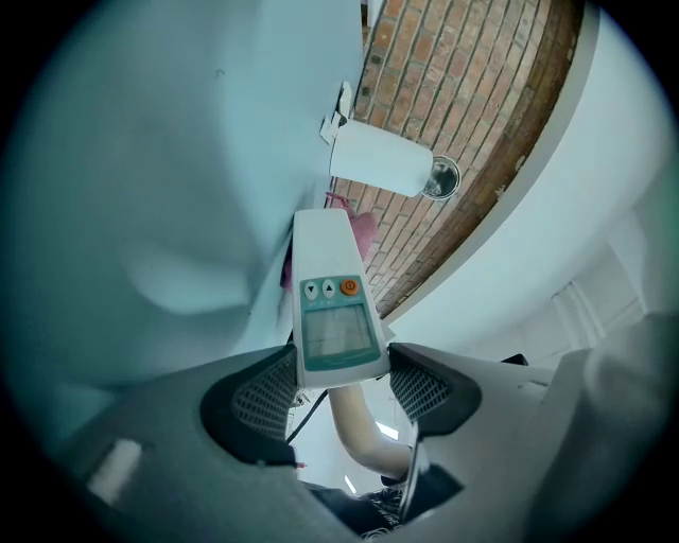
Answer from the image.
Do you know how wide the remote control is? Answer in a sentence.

The width across the remote control works out to 5.1 cm.

